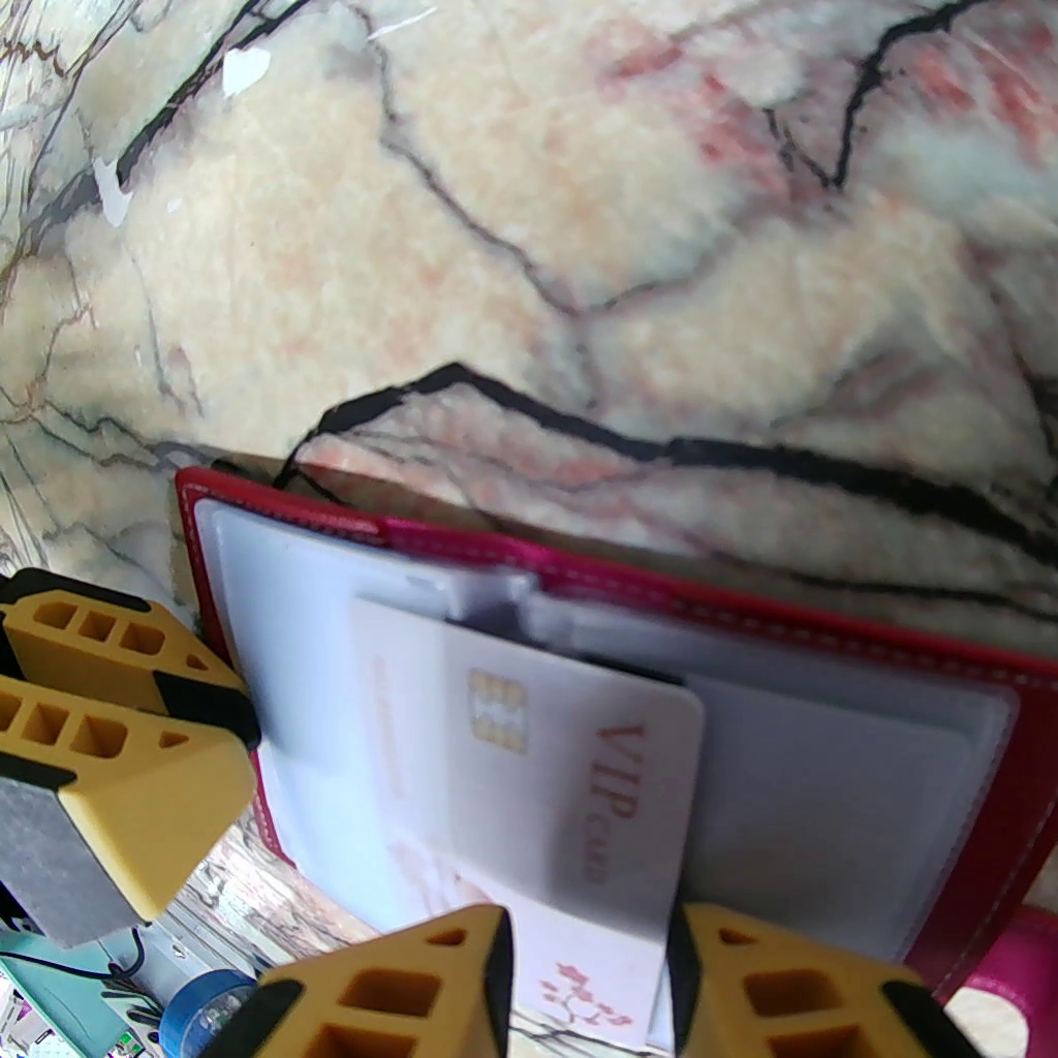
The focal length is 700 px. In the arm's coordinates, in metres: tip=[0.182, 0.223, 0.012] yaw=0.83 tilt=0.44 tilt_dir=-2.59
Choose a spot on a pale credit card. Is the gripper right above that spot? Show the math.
Pale credit card: at (534, 777)
Spot straight below the gripper: (623, 862)
Offset right in the picture ~ -0.014 m
Offset up in the picture ~ 0.012 m
Picture right, in the arm's axes = (cos(yaw), sin(yaw)) = (cos(0.83), sin(0.83)) = (0.675, 0.738)
Picture up, in the arm's axes = (-sin(yaw), cos(yaw)) = (-0.738, 0.675)
Move = offset right * picture right + offset up * picture up = -0.014 * (0.675, 0.738) + 0.012 * (-0.738, 0.675) = (-0.018, -0.002) m
Target = tip + move = (0.182, 0.223) + (-0.018, -0.002) = (0.164, 0.221) m
Distance to move = sqrt((-0.018)**2 + (-0.002)**2) = 0.018 m
Lined up (within 0.02 m)? 0.018 < 0.02, so yes
